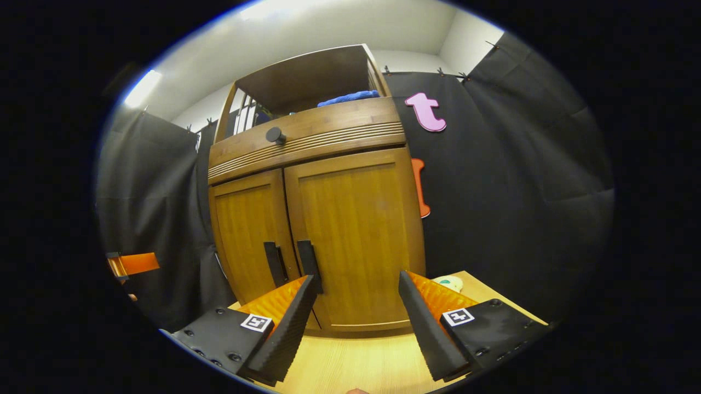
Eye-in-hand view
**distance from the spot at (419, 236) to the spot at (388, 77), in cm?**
The vector from the spot at (419, 236) to the spot at (388, 77) has a length of 110.5 cm.

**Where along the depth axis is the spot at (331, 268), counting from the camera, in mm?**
Measured from the camera, the spot at (331, 268) is 376 mm away.

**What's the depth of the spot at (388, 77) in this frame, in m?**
The z-distance from the camera to the spot at (388, 77) is 0.844 m.

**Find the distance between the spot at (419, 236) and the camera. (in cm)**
The spot at (419, 236) appears at a camera distance of 35.4 cm.

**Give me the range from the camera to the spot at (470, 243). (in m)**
In camera coordinates, the spot at (470, 243) has a depth of 0.751 m.

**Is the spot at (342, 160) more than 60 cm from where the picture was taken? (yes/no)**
No

